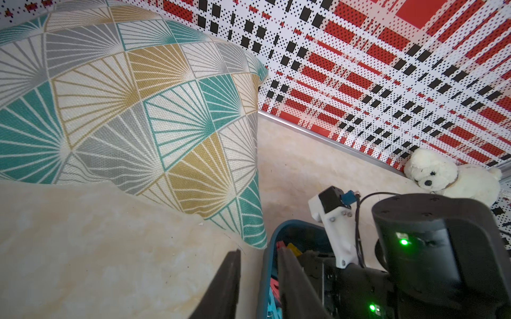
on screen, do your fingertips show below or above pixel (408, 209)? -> below
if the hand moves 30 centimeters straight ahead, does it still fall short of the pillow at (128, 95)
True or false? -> false
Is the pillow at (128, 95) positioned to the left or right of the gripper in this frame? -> left
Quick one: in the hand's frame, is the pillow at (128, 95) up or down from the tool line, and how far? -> 5.7 centimeters up
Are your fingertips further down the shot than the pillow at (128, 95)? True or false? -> true
